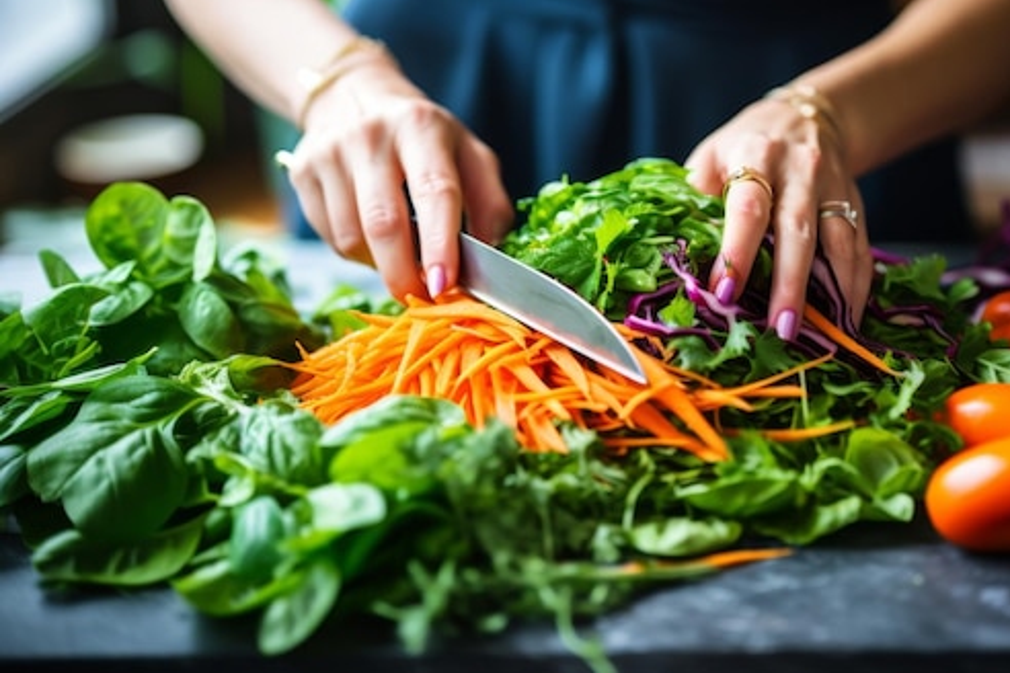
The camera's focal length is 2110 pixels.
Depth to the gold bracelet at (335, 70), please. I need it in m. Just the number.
1.161
